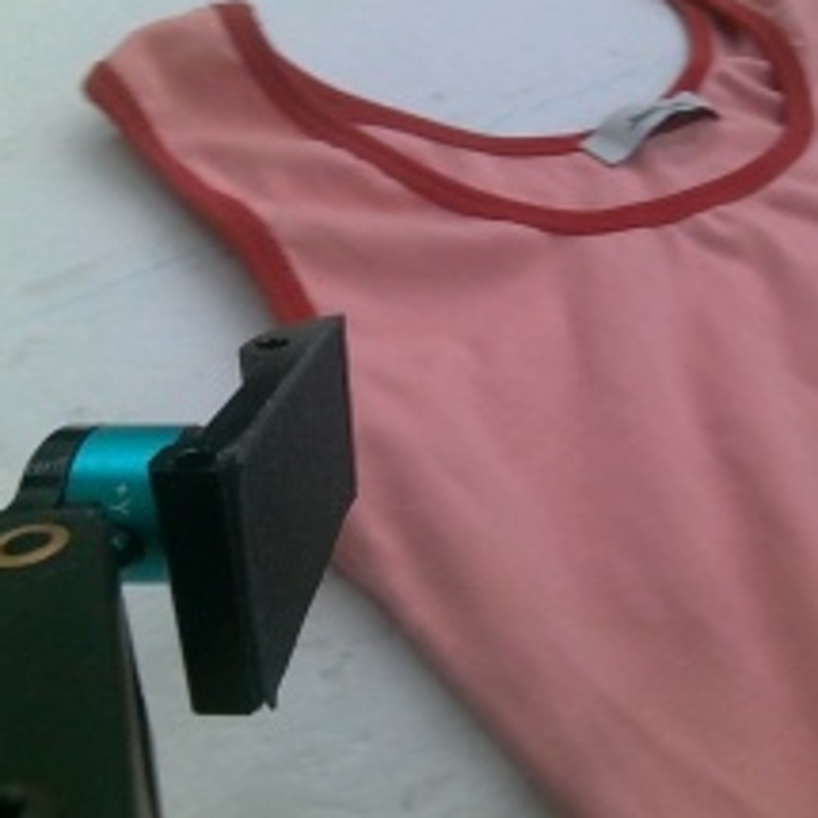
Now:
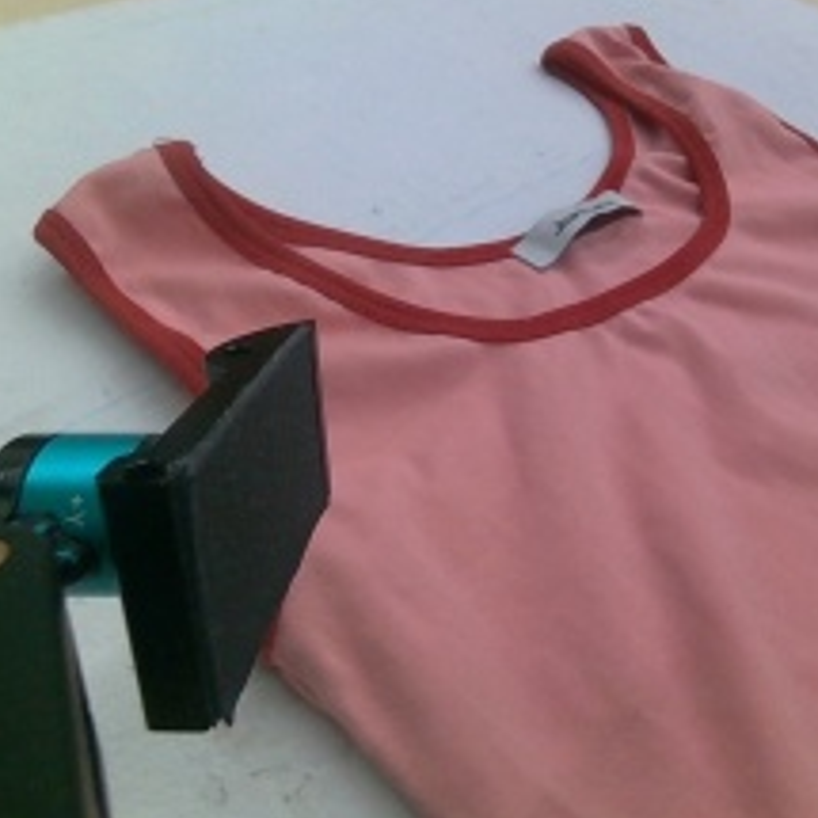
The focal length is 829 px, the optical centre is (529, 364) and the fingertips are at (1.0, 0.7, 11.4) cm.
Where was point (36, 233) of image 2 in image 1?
[85, 88]
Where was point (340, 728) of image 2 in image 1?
[384, 607]
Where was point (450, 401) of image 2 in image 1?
[512, 289]
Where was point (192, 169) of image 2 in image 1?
[250, 32]
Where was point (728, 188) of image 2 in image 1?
[814, 98]
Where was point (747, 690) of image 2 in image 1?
[817, 606]
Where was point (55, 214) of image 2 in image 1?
[106, 68]
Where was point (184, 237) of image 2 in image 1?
[239, 102]
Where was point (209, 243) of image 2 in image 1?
[265, 111]
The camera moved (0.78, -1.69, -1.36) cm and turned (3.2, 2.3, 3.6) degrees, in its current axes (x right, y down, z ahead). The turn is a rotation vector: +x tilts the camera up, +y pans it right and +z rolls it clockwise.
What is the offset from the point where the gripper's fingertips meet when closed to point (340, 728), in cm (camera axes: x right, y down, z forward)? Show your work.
Same point in image 1: (384, 607)
Lens distortion: small
Without the rotation = (384, 607) rotated by (-3.2, -2.3, -3.6) degrees = (364, 670)
Shift in y = 670 - 728 = -58 px
Pixels from centre = 670 - 364 = 306 px
Depth = (focal length * move down - pixels from centre * move ahead) / shift = (829 * (-1.69) - 306 * (-1.36)) / (-58) = (-1401.01 - (-416.16)) / (-58) = -984.85 / (-58) = 17.0 cm
Right of the camera = (x - centre x) * depth / focal length = (340 - 529) * 17.0 / 829 = -3.9 cm
Down from the camera = (y - centre y) * depth / focal length = (728 - 364) * 17.0 / 829 = 7.5 cm
From the fingertips = (right, down, depth) - fingertips = (-3.9, 7.5, 17.0) - (1.0, 0.7, 11.4) = (-4.9, 6.8, 5.6) cm
Would the fingertips close on that exact spot? no
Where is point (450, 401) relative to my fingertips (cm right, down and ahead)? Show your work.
Same point in image 1: (512, 289)
Lens distortion: small
Without the rotation = (512, 289) rotated by (-3.2, -2.3, -3.6) degrees = (476, 338)
Shift in y = 338 - 401 = -63 px
Pixels from centre = 338 - 364 = -26 px
Depth = (focal length * move down - pixels from centre * move ahead) / shift = (829 * (-1.69) - (-26) * (-1.36)) / (-63) = (-1401.01 - 35.36) / (-63) = -1436.37 / (-63) = 22.8 cm
Right of the camera = (x - centre x) * depth / focal length = (450 - 529) * 22.8 / 829 = -2.2 cm
Down from the camera = (y - centre y) * depth / focal length = (401 - 364) * 22.8 / 829 = 1.0 cm
From the fingertips = (right, down, depth) - fingertips = (-2.2, 1.0, 22.8) - (1.0, 0.7, 11.4) = (-3.2, 0.3, 11.4) cm
Would the fingertips close on that exact spot? no
